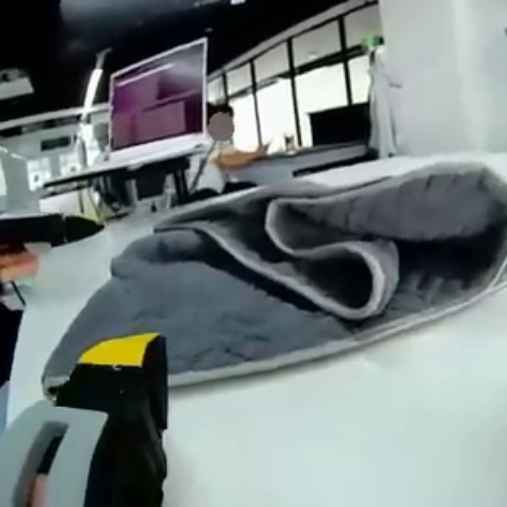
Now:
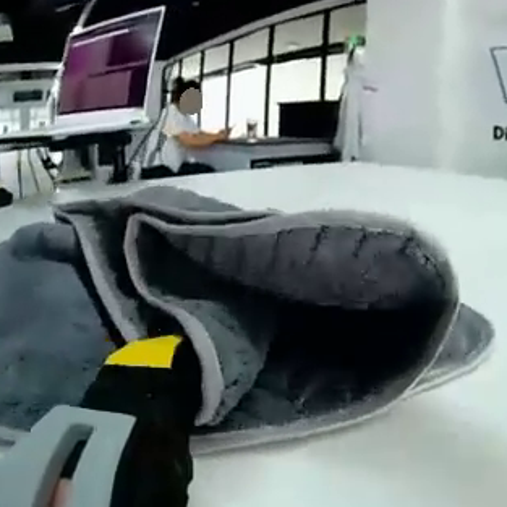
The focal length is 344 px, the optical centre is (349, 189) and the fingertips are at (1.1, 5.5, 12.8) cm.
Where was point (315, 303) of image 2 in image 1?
[425, 236]
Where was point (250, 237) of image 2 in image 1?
[381, 192]
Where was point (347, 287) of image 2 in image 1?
[447, 218]
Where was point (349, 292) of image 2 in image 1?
[448, 221]
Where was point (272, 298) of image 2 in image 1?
[395, 239]
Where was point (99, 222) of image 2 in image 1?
[223, 220]
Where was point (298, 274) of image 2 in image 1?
[415, 214]
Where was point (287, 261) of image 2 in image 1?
[407, 206]
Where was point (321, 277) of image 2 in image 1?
[430, 214]
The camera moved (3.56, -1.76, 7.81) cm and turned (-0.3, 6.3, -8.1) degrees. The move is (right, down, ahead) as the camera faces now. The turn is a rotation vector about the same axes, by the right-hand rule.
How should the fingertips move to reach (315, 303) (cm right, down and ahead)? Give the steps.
Same point in image 1: (425, 236)
Lens distortion: small
With the camera's turn undone = (425, 236) rotated by (0.3, -6.3, 8.1) degrees = (379, 241)
Disparity in x = 379 − 315 = 64 px
Pixels from centre = 379 − 349 = 30 px
Depth = (focal length × move right − pixels from centre × move ahead) / disparity = (344 × 3.56 − 30 × 7.81) / 64 = (1224.64 − 234.3) / 64 = 990.34 / 64 = 15.5 cm
Right of the camera ≈ -1.6 cm
Down from the camera ≈ 5.3 cm
From the fingertips = (right, down, depth) − fingertips = (-1.6, 5.3, 15.5) − (1.1, 5.5, 12.8) = (-2.7, -0.2, 2.7) cm
Between the fingers? no
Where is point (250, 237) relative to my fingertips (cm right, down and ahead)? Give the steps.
Same point in image 1: (381, 192)
Lens distortion: small
With the camera's turn undone = (381, 192) rotated by (0.3, -6.3, 8.1) degrees = (343, 192)
Disparity in x = 343 − 250 = 93 px
Pixels from centre = 343 − 349 = -6 px
Depth = (focal length × move right − pixels from centre × move ahead) / disparity = (344 × 3.56 − (-6) × 7.81) / 93 = (1224.64 − (-46.86)) / 93 = 1271.5 / 93 = 13.7 cm
Right of the camera ≈ -4.1 cm
Down from the camera ≈ 2.0 cm
From the fingertips = (right, down, depth) − fingertips = (-4.1, 2.0, 13.7) − (1.1, 5.5, 12.8) = (-5.2, -3.5, 0.9) cm
Between the fingers? no
